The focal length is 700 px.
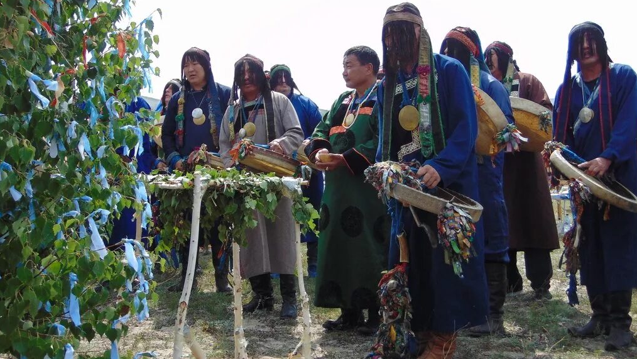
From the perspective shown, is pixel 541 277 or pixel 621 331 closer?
pixel 621 331

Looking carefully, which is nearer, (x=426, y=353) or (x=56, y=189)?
(x=56, y=189)

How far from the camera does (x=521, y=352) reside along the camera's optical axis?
4.71 meters

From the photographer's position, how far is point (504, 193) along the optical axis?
675 centimetres

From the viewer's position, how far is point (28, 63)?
94.0 inches

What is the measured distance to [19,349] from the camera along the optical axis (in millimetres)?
2308

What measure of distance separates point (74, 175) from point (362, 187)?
2990mm

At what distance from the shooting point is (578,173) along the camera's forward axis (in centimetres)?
463

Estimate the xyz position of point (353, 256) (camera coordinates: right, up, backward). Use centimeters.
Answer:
(27, -58, -525)

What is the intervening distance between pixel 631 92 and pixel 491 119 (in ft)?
3.23

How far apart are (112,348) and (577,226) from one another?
11.5ft

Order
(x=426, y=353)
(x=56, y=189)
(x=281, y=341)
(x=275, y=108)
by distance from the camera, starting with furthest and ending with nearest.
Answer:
(x=275, y=108), (x=281, y=341), (x=426, y=353), (x=56, y=189)

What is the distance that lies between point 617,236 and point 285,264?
2.70 meters

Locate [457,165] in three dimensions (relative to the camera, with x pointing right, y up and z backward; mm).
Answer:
(835, 87, -4164)

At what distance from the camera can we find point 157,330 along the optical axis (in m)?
5.48

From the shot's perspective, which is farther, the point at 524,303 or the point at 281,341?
the point at 524,303

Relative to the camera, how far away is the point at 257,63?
252 inches

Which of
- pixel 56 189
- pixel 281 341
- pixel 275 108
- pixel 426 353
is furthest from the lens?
pixel 275 108

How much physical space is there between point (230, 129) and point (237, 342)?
255cm

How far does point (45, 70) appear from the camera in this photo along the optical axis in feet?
8.53

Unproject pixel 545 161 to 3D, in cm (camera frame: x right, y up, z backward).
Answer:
(172, 13, -523)

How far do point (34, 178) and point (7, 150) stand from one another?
20 centimetres

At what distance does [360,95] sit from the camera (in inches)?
218
